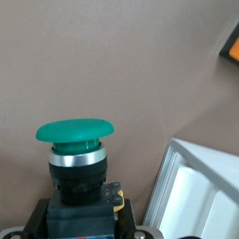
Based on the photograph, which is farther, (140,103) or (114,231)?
(140,103)

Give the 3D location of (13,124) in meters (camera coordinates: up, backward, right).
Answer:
(-0.007, -0.392, -0.154)

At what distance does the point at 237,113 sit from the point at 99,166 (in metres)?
0.34

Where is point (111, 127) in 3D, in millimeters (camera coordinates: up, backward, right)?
(-4, -148, -5)

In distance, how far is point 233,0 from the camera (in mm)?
387

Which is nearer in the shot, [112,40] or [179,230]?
[179,230]

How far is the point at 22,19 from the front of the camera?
1.200 ft

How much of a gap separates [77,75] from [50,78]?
40 millimetres

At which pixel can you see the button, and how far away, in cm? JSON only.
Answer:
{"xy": [75, 155], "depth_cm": 13.4}

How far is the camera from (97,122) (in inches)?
5.82

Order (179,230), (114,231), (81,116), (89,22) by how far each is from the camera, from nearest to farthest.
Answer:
(114,231) < (179,230) < (89,22) < (81,116)

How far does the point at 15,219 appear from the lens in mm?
419

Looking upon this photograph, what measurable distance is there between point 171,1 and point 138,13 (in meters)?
0.05

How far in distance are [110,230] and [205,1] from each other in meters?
0.35

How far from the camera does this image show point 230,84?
408mm

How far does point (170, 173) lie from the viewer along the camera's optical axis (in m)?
0.39

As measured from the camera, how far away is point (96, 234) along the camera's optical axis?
5.27 inches

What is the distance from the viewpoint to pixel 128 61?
39.0 cm
